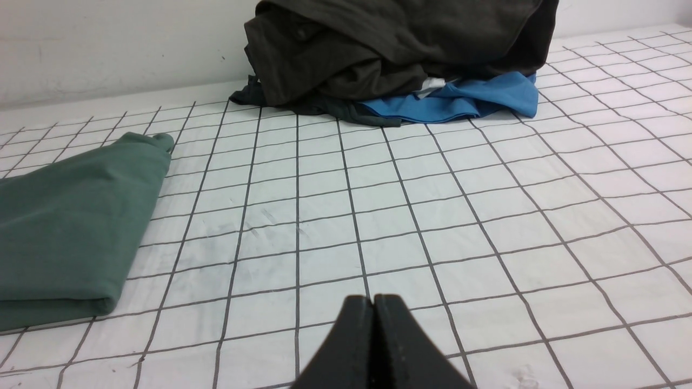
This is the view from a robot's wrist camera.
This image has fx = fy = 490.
Q: Depth to the point at x=299, y=315, please.
A: Approx. 33 cm.
Q: How far is the point at x=653, y=98 from where the picture was taken?
A: Approx. 53 cm.
Q: Is the point at x=277, y=27 out past 30 cm from the camera? True or false?
A: True.
Q: In this picture, how far from the camera is the point at x=480, y=101?
A: Approx. 56 cm.
Q: What's the distance between the point at x=81, y=222 and the point at x=277, y=27?
A: Approx. 34 cm.
Q: Would the point at x=378, y=60 be more than 30 cm from the camera in this shot? True or false?
A: True.
Q: Please tell me whether the point at x=81, y=222 or the point at x=452, y=346 is farther from the camera.
A: The point at x=81, y=222.
